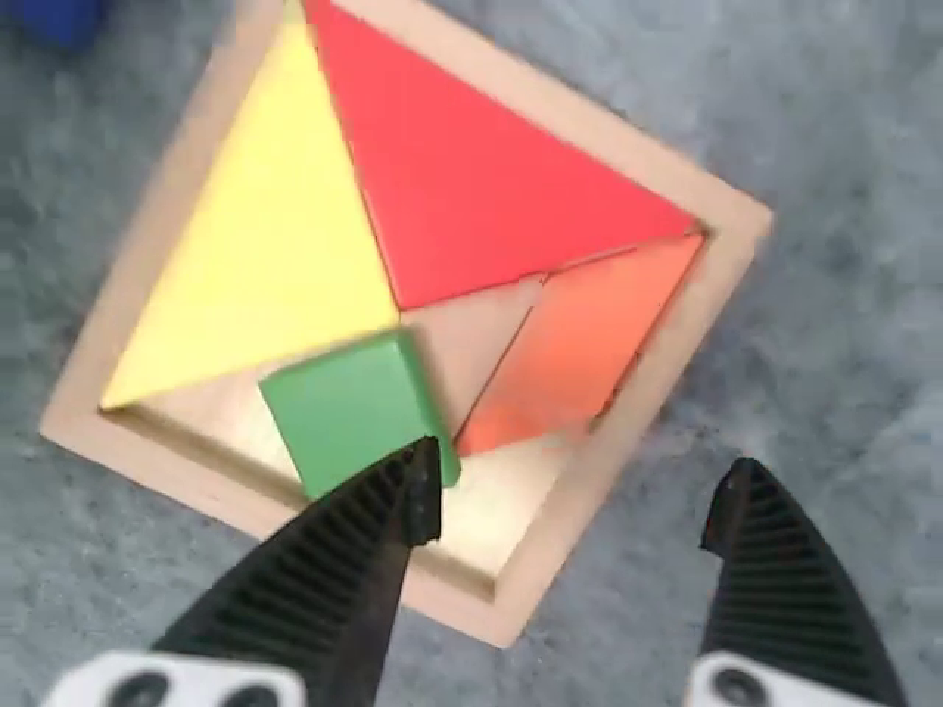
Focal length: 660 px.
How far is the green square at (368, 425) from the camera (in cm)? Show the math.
Actual size: about 3.4 cm
Endpoints: (291, 454), (435, 401)
Size in the image = sqrt((435 - 291)^2 + (454 - 401)^2) = 153 px
Depth = focal length * actual size / size in the image = 660 * 3.4 / 153 = 14.7 cm
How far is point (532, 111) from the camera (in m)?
0.139
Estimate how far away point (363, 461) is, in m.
0.146
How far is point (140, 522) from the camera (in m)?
0.158
